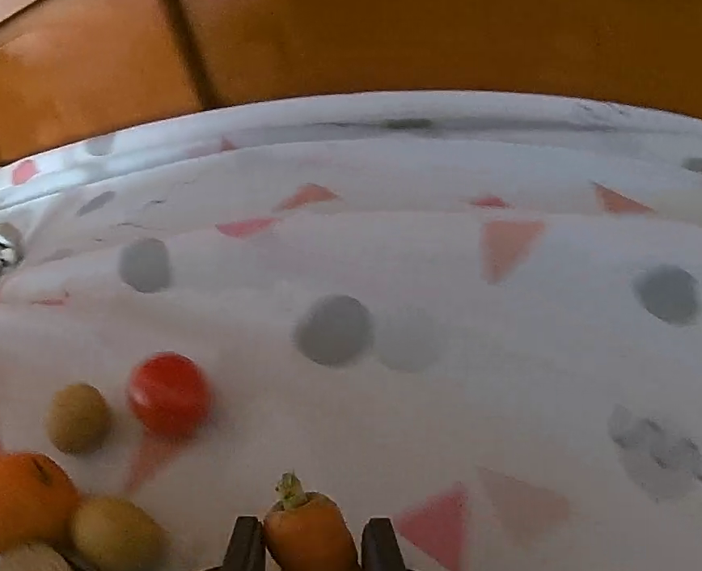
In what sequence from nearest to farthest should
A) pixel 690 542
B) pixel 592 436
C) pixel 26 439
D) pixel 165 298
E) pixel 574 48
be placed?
pixel 690 542, pixel 592 436, pixel 26 439, pixel 165 298, pixel 574 48

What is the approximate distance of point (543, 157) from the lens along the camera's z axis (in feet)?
0.852

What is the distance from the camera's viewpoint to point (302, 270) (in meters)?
0.206

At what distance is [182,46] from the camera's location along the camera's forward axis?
12.42 inches

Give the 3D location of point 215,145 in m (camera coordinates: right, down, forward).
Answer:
(-0.092, -0.102, 0.332)

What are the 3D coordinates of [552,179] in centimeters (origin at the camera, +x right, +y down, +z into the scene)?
(10.5, -6.0, 24.5)

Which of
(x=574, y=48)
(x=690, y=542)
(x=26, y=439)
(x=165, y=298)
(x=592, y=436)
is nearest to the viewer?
(x=690, y=542)

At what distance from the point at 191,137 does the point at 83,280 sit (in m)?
0.143

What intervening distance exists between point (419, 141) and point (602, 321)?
0.154 metres

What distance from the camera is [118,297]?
8.78 inches

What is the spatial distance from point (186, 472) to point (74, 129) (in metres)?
0.347

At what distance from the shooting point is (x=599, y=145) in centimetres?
26.5

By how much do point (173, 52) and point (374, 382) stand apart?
0.939 feet

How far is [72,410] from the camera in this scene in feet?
0.509

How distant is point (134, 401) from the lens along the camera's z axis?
15.8cm

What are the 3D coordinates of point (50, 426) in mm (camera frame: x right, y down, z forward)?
(-112, 48, 155)

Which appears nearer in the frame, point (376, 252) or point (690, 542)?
point (690, 542)

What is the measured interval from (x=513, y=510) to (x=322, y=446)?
6.4 cm

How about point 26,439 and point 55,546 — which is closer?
point 55,546

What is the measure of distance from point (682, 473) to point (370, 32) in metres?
0.290

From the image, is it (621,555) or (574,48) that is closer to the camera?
(621,555)

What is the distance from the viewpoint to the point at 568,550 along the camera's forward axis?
116 mm

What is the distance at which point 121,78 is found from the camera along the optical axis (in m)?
0.334
